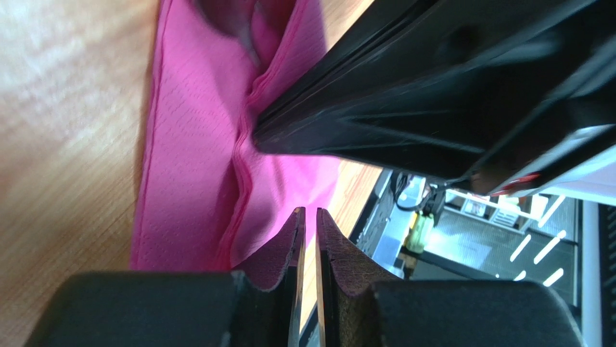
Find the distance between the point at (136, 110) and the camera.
8.0 centimetres.

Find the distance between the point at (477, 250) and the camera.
393.7 centimetres.

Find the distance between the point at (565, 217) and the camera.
388.9 centimetres.

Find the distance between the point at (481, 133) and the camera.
10.0 centimetres.

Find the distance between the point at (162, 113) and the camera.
8.7 centimetres.

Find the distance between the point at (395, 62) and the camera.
8.1 centimetres.

